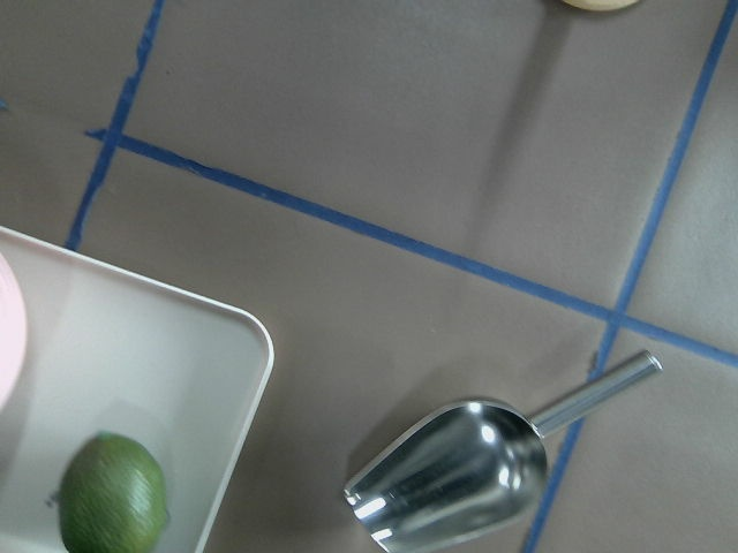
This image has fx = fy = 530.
For this image, determine the depth of pixel x=527, y=78.
40.6 cm
Need depth of pixel x=213, y=425 from the camera.
39.3 cm
Camera-to-pixel x=509, y=146 range?
40.7 cm
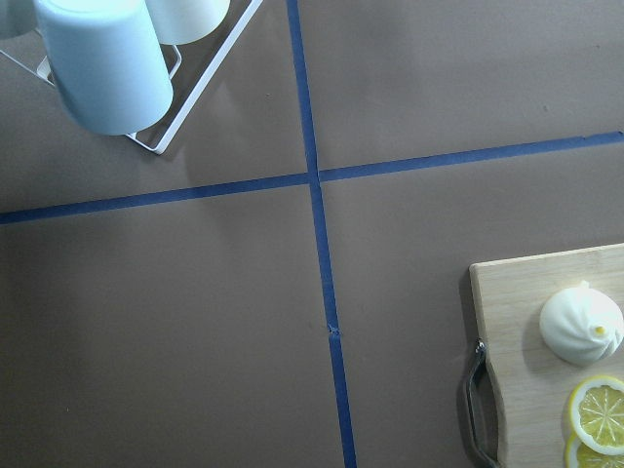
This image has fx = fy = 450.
For this image, determine the depth of pixel x=242, y=37.
40.7 cm
Need depth of pixel x=157, y=315 from the camera.
39.4 cm
Camera-to-pixel x=245, y=118 range?
40.2 cm
